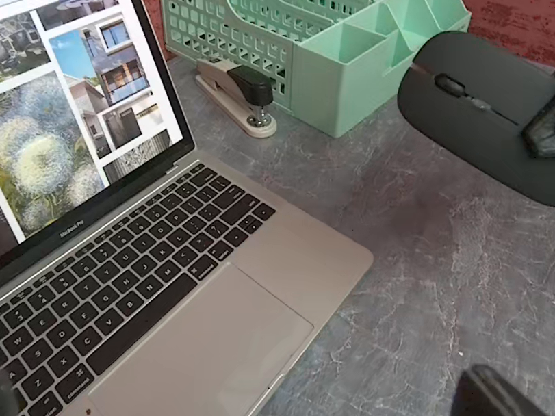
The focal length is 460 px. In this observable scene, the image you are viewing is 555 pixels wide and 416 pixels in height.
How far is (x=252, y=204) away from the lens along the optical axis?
43.8 cm

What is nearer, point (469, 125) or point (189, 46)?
point (469, 125)

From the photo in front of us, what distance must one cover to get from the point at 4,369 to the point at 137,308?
9.5cm

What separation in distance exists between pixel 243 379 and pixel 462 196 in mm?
272

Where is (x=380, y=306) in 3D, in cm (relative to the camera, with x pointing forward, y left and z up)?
(38.2, -7.7, -6.7)

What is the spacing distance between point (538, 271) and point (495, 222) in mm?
54

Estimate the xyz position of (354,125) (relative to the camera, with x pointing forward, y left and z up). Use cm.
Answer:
(54.4, -8.7, 9.4)

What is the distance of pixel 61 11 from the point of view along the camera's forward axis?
0.367 metres

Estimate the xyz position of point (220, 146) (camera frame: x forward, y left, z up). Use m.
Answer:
(0.512, 0.066, 0.067)

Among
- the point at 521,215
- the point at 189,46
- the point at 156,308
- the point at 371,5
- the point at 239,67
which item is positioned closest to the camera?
the point at 156,308

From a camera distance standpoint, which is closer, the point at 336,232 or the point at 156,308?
the point at 156,308

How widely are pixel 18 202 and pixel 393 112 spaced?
0.419 metres

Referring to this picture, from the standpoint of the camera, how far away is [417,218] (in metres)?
0.448

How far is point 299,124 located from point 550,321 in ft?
0.961

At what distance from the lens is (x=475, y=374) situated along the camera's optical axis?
0.329ft

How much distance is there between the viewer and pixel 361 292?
15.33 inches

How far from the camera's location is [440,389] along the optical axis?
341 millimetres

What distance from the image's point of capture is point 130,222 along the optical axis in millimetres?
418

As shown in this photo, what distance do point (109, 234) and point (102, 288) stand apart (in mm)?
54

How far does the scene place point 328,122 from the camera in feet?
1.714

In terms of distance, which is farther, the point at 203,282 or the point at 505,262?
the point at 505,262

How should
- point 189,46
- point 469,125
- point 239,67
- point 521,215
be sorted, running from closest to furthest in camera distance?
point 469,125
point 521,215
point 239,67
point 189,46

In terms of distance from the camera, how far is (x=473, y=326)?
374 mm
